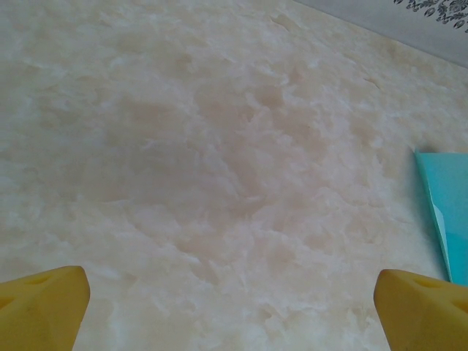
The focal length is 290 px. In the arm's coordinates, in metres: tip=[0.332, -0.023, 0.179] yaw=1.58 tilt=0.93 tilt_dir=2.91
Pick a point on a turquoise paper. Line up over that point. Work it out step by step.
Turquoise paper: pixel (444, 171)
Going straight down, the gripper lands at: (169, 300)
Offset right in the image ≈ 0.309 m
Offset up in the image ≈ 0.147 m
Image right, in the arm's axes = (cos(yaw), sin(yaw)) = (cos(1.58), sin(1.58)) = (-0.009, 1.000)
Image up, in the arm's axes = (-sin(yaw), cos(yaw)) = (-1.000, -0.009)
Move = offset right * image right + offset up * image up = 0.309 * (-0.009, 1.000) + 0.147 * (-1.000, -0.009) = (-0.150, 0.308) m
Goal = tip + move = (0.332, -0.023) + (-0.150, 0.308) = (0.182, 0.285) m
Distance to move = sqrt((-0.150)^2 + 0.308^2) = 0.343 m
Lined up to begin with (within 0.02 m)? 0.343 >= 0.02, so no
